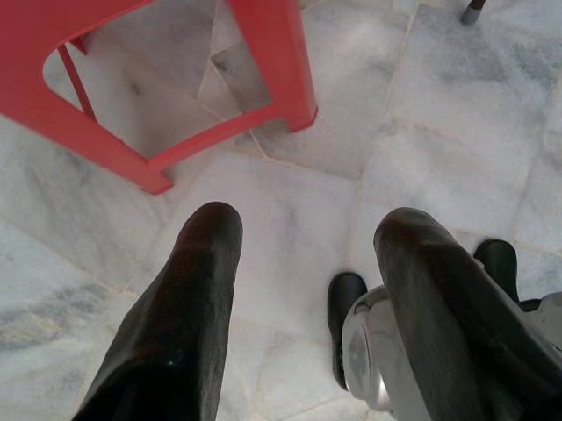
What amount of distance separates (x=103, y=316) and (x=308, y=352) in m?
0.375

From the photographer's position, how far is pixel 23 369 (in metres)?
0.640

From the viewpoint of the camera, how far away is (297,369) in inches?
24.24

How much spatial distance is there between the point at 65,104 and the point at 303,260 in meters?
0.425

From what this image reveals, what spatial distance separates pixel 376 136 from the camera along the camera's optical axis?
62.3cm

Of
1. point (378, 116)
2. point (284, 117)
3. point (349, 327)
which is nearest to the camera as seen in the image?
point (349, 327)

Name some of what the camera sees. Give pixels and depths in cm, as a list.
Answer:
- floor [457, 132]: 62.0 cm

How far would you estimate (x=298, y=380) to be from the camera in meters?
0.615

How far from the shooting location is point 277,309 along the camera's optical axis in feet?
2.033

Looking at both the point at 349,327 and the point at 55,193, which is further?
the point at 55,193

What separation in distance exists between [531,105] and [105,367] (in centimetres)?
76.0

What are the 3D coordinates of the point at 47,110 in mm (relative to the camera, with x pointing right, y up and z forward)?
(-208, 90, 307)

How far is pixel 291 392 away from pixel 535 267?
0.478 metres

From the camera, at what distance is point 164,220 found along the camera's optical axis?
0.633 metres

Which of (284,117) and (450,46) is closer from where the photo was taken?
(284,117)

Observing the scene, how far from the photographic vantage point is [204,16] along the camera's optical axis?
641mm

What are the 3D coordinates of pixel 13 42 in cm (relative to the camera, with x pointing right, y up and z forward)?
(-17.5, 11.0, 22.6)

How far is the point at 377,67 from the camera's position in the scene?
62.8cm
